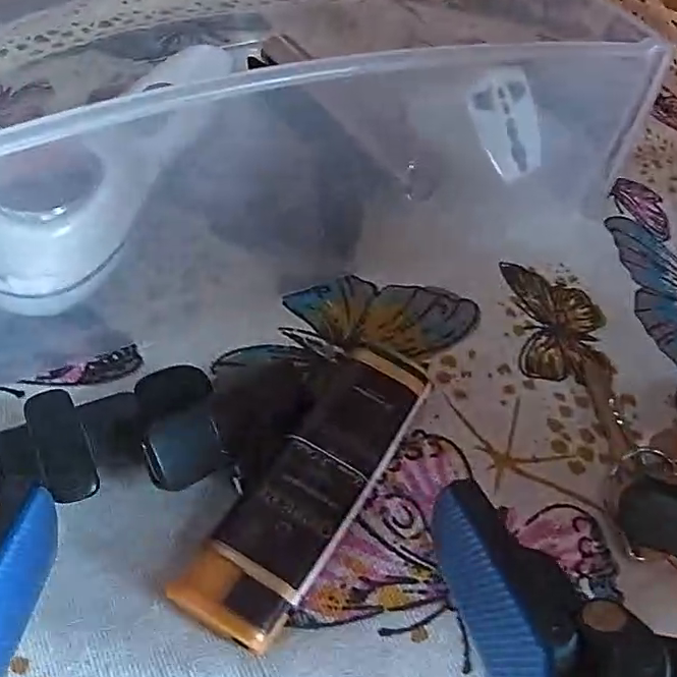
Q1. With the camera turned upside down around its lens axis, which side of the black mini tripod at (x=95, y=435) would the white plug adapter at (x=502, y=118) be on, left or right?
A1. left

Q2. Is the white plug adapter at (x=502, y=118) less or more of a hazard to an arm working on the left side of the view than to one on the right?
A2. less

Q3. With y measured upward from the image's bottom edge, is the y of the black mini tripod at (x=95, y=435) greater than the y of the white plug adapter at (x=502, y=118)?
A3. no

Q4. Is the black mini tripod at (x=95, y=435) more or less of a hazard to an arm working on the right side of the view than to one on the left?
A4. less

